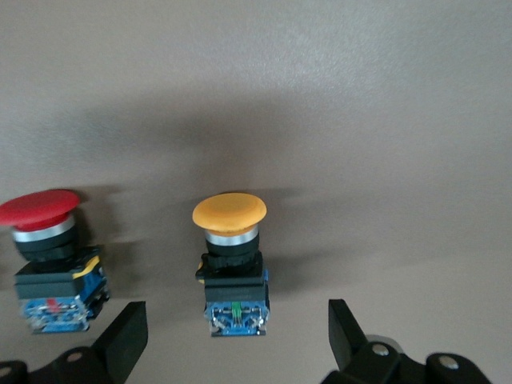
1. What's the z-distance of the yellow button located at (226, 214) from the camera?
16.2 cm.
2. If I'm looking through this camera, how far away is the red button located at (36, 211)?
15.9 cm.
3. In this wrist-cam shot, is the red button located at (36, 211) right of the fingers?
No.
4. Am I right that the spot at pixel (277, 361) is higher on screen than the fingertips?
No.
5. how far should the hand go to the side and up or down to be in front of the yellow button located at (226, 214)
0.5 cm to the left; 4.9 cm up.
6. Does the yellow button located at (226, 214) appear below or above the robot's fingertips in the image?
Above.
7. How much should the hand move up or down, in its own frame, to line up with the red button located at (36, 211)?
5.1 cm up.
